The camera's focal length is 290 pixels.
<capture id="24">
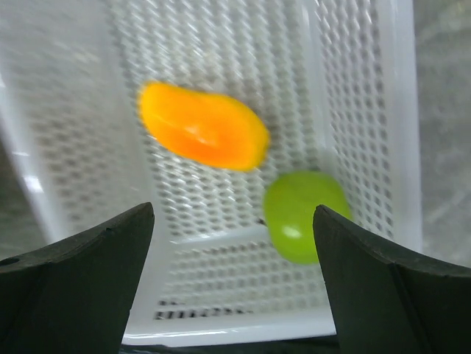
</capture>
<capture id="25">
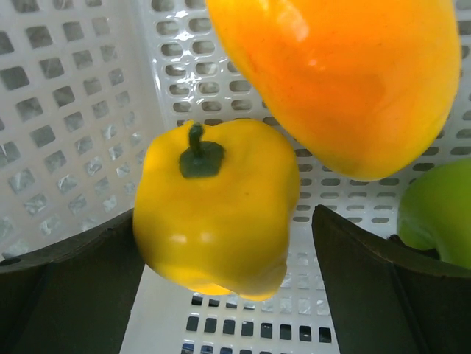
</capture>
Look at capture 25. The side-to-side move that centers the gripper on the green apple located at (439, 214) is 83 millimeters to the right.
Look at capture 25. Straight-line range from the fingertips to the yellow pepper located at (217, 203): 43 millimeters.
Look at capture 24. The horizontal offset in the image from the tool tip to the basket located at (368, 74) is 88 millimeters to the right.
